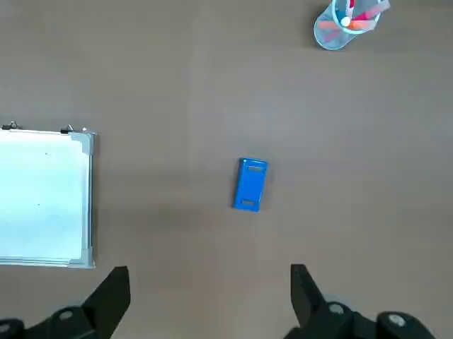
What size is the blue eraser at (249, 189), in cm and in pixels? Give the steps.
Physical span ≈ 10.7 cm
Edge pixels: (246, 209), (254, 159)
Span in the image = √((254 − 246)² + (209 − 159)²) = 51 px
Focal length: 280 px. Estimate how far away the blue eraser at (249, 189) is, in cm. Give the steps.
Depth = focal length × physical span ÷ span in the image = 280 × 10.7 ÷ 51 = 58.7 cm
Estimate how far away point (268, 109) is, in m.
0.59
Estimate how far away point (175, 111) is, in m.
0.58
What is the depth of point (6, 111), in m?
0.57
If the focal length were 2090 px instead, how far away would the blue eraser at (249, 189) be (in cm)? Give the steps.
Depth = focal length × physical span ÷ span in the image = 2090 × 10.7 ÷ 51 = 438.5 cm
